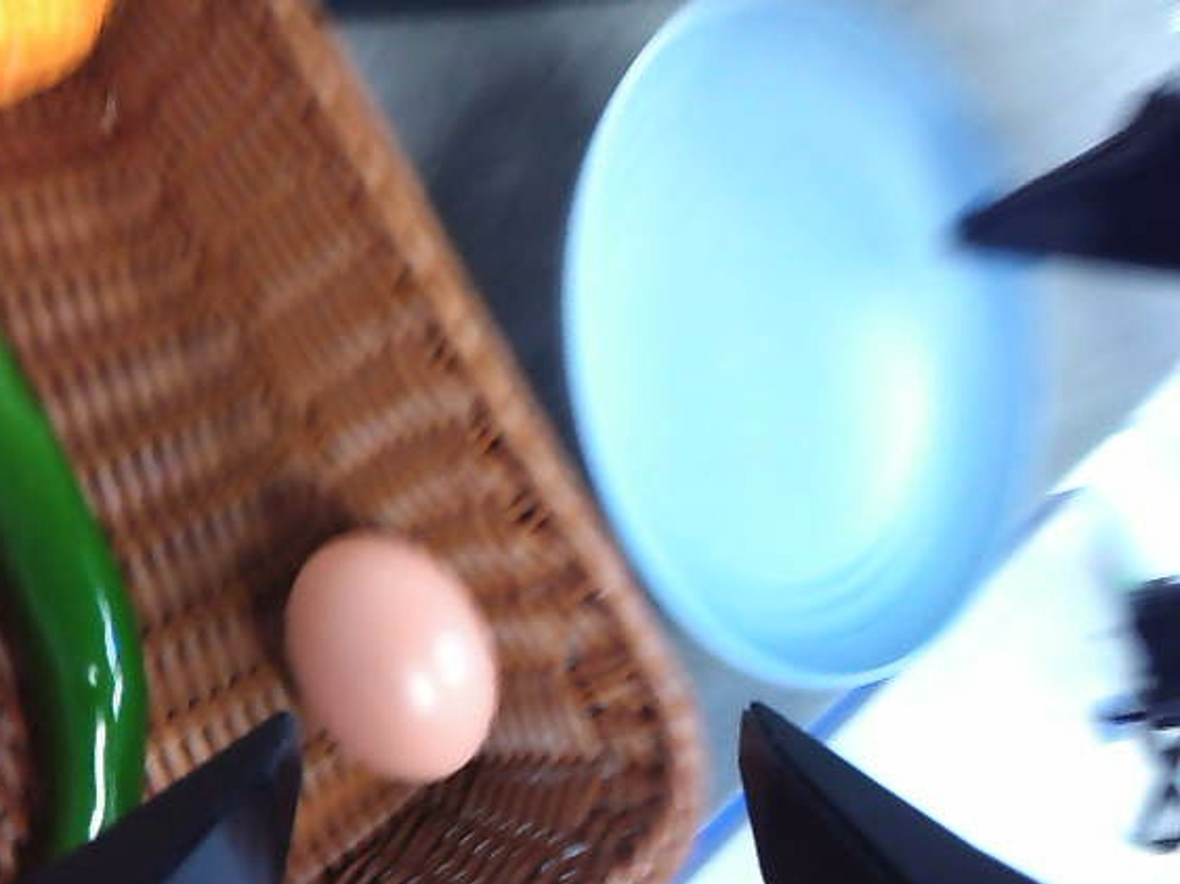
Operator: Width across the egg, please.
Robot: 5.7 cm.
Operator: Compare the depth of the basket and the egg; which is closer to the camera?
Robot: The egg.
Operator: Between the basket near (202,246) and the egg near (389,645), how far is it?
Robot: 11.6 cm.
